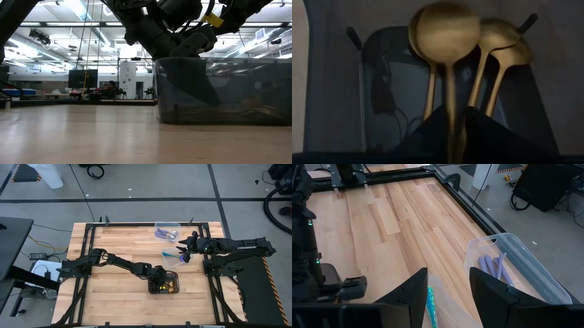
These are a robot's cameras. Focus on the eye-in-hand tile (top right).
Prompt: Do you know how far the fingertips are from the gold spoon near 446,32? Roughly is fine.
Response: 5 cm

